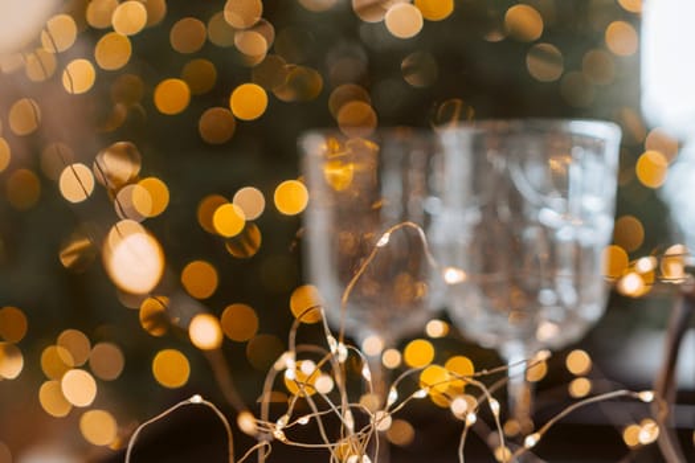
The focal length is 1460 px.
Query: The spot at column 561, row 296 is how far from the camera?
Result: 69.9 cm
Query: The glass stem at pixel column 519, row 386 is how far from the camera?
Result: 68.7 cm
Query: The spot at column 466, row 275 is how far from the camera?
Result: 69.7 cm
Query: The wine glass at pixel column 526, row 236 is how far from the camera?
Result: 68.4 cm
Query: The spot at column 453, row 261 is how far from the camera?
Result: 70.9 cm
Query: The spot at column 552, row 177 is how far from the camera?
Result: 67.2 cm
